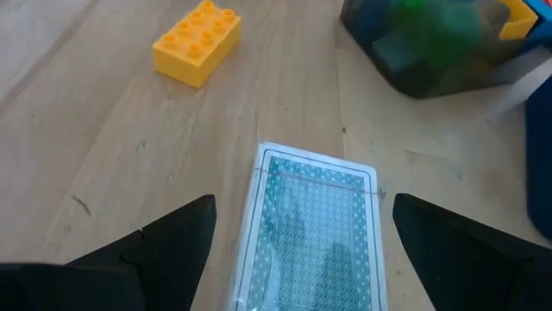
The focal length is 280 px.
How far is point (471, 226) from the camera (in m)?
0.075
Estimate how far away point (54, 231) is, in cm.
11.9
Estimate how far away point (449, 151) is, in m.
0.204
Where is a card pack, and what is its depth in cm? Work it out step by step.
Position in the image: (315, 229)
Opposite edges: (243, 226), (380, 226)
Apparent size = 380 − 243 = 137 px
Physical size ≈ 7.4 cm
Depth = focal length × physical size / apparent size = 280 × 7.4 / 137 = 15.1 cm
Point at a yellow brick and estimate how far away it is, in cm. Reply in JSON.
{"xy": [197, 42], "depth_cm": 17.7}
